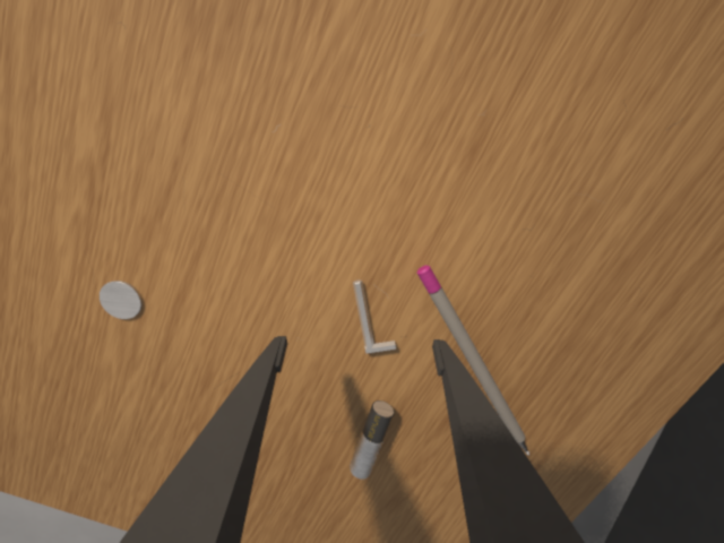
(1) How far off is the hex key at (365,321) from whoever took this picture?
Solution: approx. 17.3 centimetres
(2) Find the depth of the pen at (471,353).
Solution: approx. 17.5 centimetres
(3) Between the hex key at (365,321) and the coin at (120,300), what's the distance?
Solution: approx. 13.9 centimetres
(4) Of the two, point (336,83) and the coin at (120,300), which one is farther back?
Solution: the coin at (120,300)
